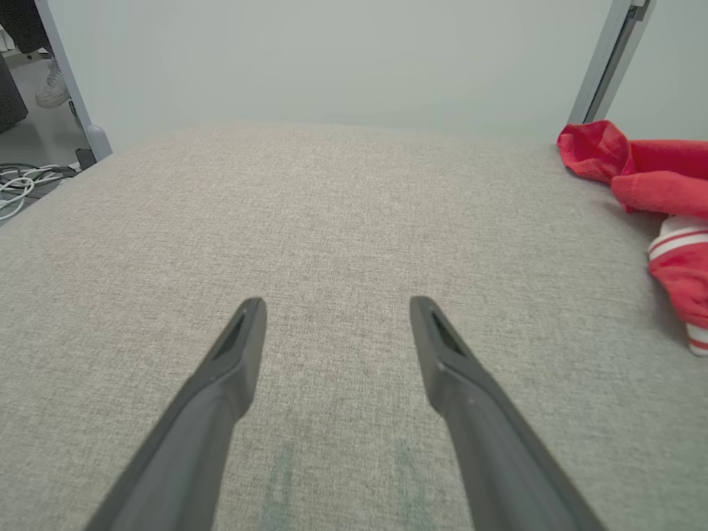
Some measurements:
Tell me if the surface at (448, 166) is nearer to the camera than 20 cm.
no
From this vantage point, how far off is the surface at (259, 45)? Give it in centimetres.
around 64 cm
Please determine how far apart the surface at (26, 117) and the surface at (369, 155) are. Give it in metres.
around 1.78 m
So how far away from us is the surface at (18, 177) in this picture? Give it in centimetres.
around 103 cm
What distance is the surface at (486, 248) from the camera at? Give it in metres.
around 0.23 m
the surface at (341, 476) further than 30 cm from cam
no
